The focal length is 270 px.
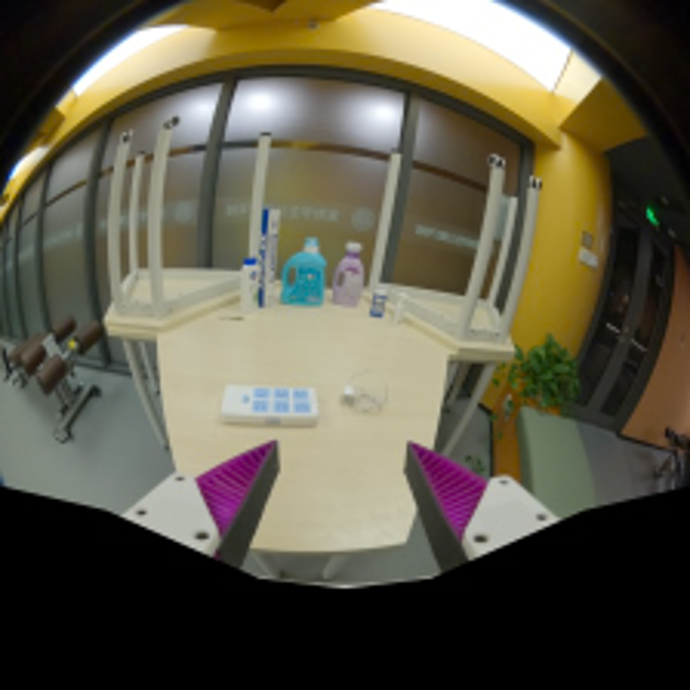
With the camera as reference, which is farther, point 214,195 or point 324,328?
point 214,195

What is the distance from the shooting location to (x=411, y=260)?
1.452 metres

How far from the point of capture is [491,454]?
1.447 meters

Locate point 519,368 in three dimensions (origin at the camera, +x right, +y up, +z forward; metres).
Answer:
(1.020, -0.141, 1.343)

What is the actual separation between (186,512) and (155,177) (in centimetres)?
92.3

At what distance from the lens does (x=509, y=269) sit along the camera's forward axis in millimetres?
1447

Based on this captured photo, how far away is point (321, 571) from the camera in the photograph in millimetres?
797

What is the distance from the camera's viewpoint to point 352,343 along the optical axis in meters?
0.874

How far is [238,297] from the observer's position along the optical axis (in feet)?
3.455

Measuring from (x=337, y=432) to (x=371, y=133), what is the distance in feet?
4.504

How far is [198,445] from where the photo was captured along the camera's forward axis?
428 millimetres

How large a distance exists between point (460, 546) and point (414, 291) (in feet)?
4.493

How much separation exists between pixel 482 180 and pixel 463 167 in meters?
0.145

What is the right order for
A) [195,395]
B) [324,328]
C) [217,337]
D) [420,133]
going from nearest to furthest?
[195,395] → [217,337] → [324,328] → [420,133]

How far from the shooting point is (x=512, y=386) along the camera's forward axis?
136.8cm

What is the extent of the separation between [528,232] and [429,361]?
64.5 cm

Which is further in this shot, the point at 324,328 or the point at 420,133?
the point at 420,133

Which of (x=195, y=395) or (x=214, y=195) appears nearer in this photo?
(x=195, y=395)

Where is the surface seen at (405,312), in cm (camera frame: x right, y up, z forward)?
(25.3, 13.4, 112.2)

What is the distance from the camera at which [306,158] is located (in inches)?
43.41

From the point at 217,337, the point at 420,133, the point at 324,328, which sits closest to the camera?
the point at 217,337

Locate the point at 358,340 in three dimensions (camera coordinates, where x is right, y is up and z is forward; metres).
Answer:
(0.045, 0.013, 0.901)

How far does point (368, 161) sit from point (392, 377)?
3.614 feet
